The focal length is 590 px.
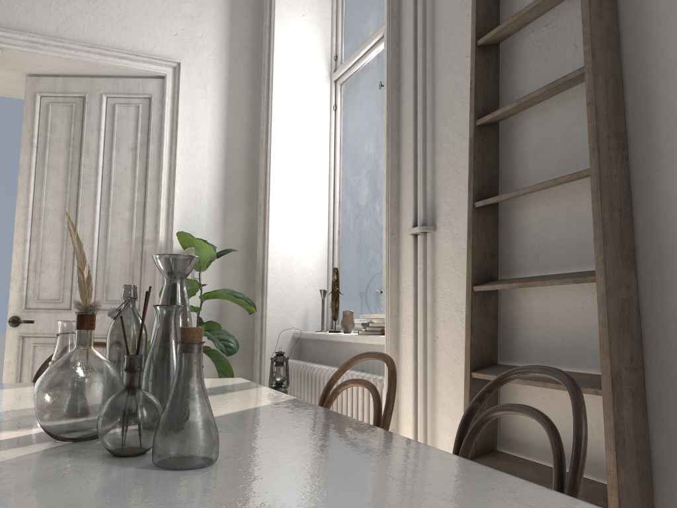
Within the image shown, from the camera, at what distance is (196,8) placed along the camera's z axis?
4505mm

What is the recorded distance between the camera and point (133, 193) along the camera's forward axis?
14.1ft

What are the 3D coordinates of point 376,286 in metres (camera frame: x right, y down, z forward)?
(0.24, 0.17, 3.70)

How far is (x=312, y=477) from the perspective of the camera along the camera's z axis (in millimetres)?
846

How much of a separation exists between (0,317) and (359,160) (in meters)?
43.1

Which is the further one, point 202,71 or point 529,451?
point 202,71

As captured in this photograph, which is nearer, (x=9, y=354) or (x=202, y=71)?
(x=9, y=354)

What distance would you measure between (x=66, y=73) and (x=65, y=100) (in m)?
0.20

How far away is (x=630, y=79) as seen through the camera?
1.42 metres

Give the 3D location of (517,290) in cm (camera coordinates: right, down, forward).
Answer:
(53, 9, 175)

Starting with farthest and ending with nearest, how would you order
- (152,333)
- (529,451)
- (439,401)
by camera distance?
(439,401) → (529,451) → (152,333)

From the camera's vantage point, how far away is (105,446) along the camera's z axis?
3.11 feet

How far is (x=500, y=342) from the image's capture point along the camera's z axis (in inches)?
70.9

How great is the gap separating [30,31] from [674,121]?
4140 millimetres

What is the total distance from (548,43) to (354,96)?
260 centimetres

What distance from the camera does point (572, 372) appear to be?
1.50 meters

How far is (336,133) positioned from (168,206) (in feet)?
4.42

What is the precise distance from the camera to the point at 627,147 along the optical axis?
55.2 inches

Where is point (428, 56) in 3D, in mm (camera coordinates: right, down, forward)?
(353, -791, 2291)

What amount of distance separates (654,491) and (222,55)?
4.19 m

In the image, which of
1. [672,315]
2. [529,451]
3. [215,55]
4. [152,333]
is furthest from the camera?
[215,55]

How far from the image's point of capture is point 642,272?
4.45 feet

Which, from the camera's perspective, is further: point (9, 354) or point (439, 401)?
point (9, 354)
